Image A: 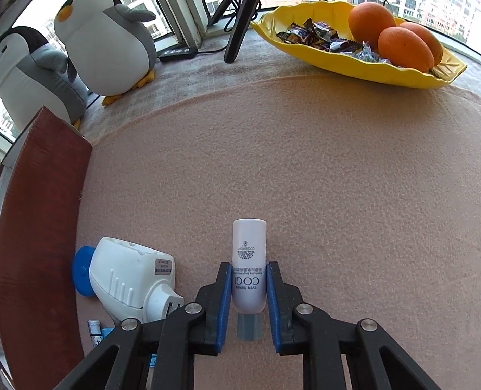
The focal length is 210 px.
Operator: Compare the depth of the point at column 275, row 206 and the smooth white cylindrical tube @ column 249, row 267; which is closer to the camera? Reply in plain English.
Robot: Between the point at column 275, row 206 and the smooth white cylindrical tube @ column 249, row 267, the lens is nearest to the smooth white cylindrical tube @ column 249, row 267.
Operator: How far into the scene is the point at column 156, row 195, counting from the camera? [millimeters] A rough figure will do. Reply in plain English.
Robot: Measured from the camera, the point at column 156, row 195 is 179 mm away.
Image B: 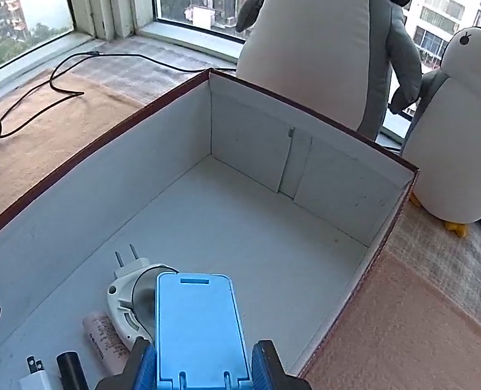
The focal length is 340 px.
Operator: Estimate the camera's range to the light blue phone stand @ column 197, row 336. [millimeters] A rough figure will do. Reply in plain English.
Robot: The estimated depth of the light blue phone stand @ column 197, row 336 from the camera is 117 mm.
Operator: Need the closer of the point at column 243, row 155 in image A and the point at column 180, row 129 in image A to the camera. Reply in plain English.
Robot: Of the point at column 180, row 129 in image A and the point at column 243, row 155 in image A, the one nearer the lens is the point at column 243, row 155 in image A.
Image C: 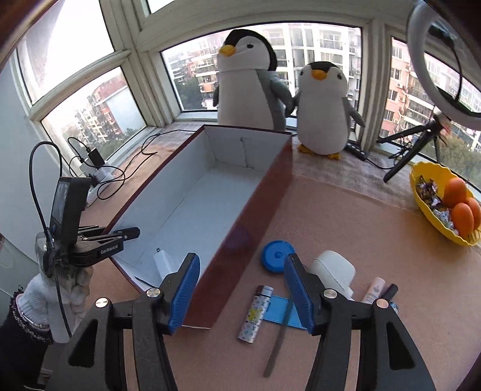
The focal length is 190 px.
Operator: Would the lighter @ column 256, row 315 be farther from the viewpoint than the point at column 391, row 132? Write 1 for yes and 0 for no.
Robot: 0
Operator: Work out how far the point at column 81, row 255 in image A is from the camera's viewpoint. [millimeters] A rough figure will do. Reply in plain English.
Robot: The range from the camera to the point at column 81, row 255 in image A is 160 mm.
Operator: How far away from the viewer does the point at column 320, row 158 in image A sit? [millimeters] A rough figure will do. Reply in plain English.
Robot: The distance from the camera to the point at column 320, row 158 in image A is 159 mm.
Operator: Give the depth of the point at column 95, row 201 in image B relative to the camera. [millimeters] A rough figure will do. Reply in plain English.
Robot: The point at column 95, row 201 in image B is at a depth of 240 mm.
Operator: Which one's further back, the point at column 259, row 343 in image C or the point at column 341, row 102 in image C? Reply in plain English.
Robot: Out of the point at column 259, row 343 in image C and the point at column 341, row 102 in image C, the one further from the camera is the point at column 341, row 102 in image C.
